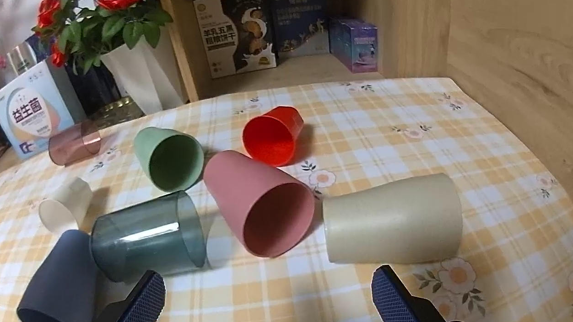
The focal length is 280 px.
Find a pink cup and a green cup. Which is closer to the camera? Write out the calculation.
Pink cup: pixel (266, 207), depth ≈ 27.1 cm
Green cup: pixel (170, 156), depth ≈ 33.8 cm
Comparison: 27.1 < 33.8
Answer: pink cup
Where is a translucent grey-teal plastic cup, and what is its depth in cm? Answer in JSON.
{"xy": [157, 234], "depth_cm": 20.6}
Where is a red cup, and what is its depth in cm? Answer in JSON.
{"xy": [78, 142], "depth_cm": 41.3}
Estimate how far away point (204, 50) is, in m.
0.619
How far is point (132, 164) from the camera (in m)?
0.398
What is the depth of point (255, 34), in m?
0.608
